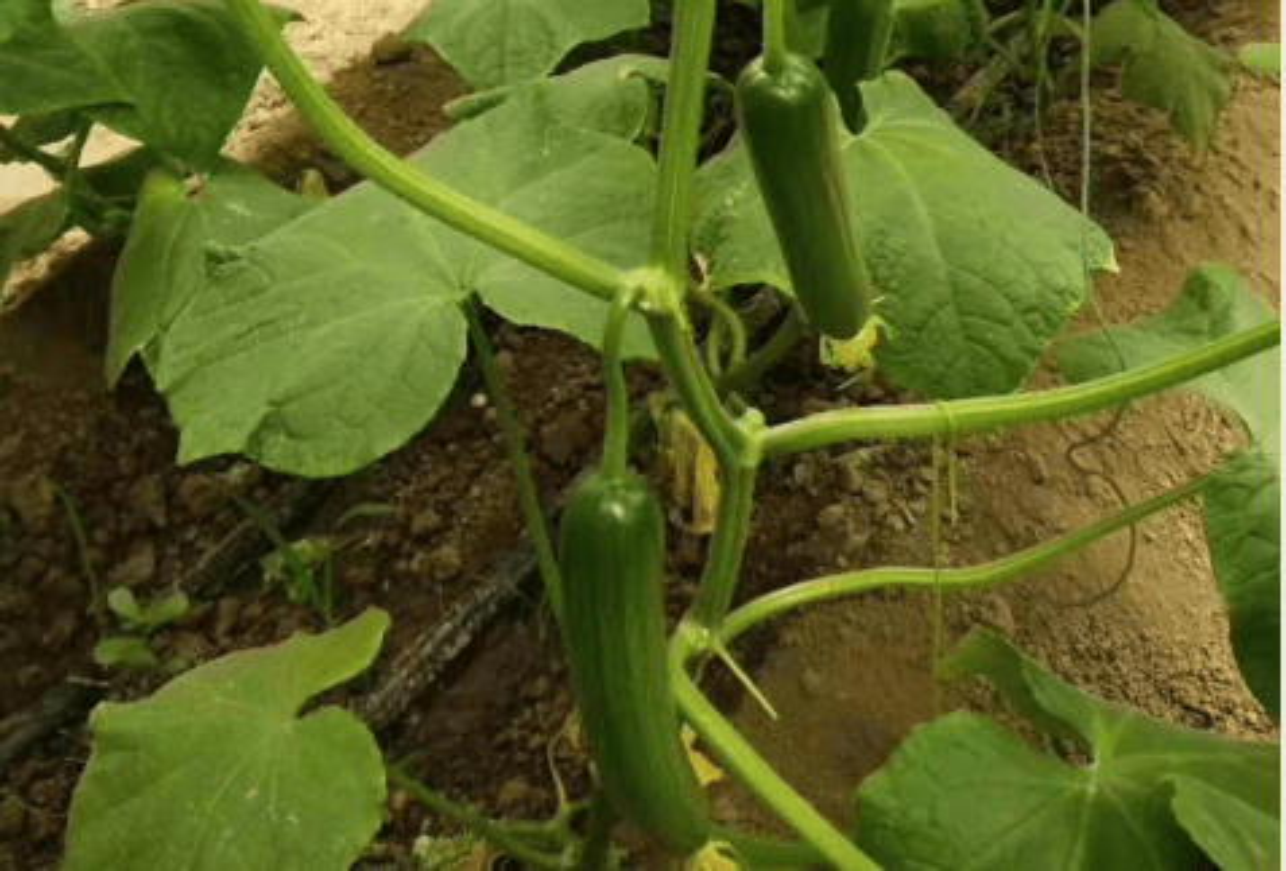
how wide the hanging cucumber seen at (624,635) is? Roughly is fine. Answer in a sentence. The real-world width of the hanging cucumber seen at (624,635) is close to 30 millimetres.
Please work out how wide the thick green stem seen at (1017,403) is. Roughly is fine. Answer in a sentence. The span of the thick green stem seen at (1017,403) from edge to edge is 9 millimetres.
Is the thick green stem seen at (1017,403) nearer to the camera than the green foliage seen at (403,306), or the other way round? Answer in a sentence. Between the green foliage seen at (403,306) and the thick green stem seen at (1017,403), the one more in the foreground is the thick green stem.
